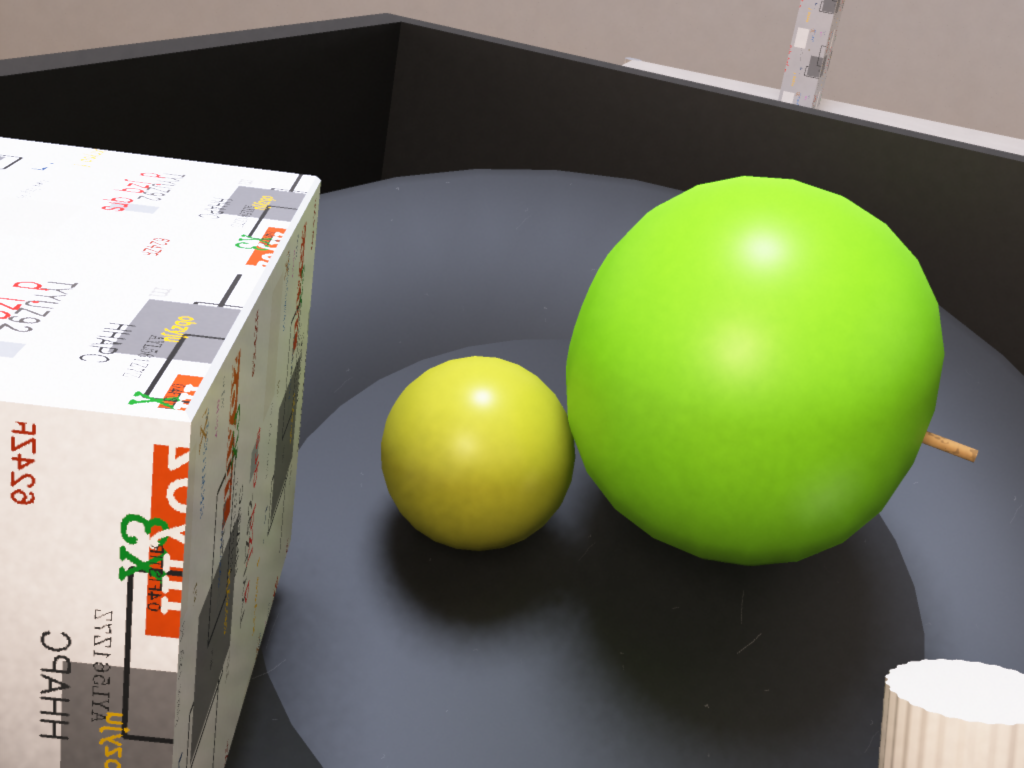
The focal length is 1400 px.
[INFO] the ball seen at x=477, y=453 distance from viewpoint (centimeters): 26.8
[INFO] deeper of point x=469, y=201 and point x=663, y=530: point x=469, y=201
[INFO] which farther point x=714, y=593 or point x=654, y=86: point x=654, y=86
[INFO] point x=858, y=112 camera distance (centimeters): 165.7
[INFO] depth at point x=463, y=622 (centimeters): 28.3
